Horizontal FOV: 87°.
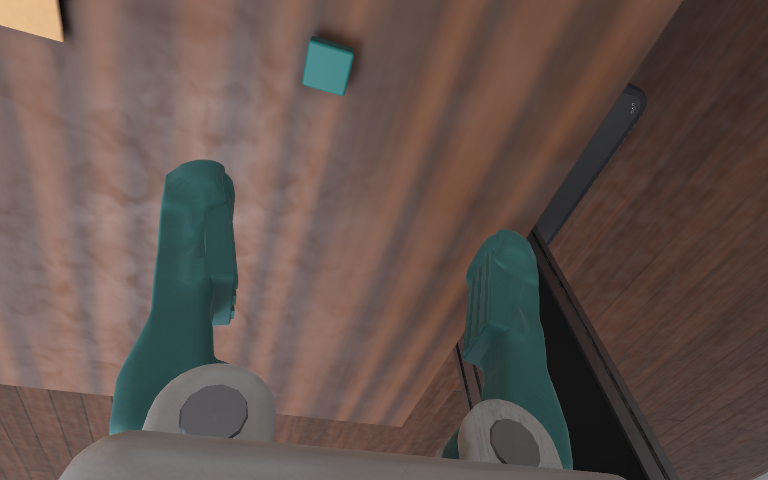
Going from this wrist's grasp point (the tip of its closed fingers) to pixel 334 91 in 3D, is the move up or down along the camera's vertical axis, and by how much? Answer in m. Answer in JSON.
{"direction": "up", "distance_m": 0.084}

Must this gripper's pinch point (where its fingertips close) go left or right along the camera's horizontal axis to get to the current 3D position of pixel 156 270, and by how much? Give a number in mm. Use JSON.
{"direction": "left", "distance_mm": 37}

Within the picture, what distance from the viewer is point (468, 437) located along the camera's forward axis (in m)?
0.069

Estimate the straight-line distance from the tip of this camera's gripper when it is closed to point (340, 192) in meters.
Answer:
0.183

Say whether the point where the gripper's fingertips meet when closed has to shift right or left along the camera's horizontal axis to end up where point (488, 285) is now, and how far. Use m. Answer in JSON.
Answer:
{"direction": "right", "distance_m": 0.034}

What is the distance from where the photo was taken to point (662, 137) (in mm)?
1104

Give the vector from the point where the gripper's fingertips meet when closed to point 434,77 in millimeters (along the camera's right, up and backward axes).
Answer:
(38, 97, -130)

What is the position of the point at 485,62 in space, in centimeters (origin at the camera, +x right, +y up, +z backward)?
(6.2, 10.9, -24.9)

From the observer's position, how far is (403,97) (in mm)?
260

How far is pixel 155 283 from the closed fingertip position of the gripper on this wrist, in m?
0.060

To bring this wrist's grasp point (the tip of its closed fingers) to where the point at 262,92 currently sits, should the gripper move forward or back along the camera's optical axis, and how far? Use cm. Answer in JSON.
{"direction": "forward", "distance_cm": 13.1}

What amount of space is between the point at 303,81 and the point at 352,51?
33 mm

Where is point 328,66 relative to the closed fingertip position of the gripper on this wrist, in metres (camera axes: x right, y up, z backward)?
(-0.025, 0.095, -0.110)

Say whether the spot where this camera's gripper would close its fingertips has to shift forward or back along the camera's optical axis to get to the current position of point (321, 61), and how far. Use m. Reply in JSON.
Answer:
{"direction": "forward", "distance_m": 0.109}

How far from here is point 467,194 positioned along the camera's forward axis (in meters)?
0.308

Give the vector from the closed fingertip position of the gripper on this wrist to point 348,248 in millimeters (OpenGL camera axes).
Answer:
(-23, -11, -213)

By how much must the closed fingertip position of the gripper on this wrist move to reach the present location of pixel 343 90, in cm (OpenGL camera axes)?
(-1.7, 8.5, -11.9)

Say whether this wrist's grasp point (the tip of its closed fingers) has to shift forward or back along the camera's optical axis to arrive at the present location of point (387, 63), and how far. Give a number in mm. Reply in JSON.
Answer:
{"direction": "forward", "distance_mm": 123}

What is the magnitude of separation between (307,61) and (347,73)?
0.023m

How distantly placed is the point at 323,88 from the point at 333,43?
2.5cm
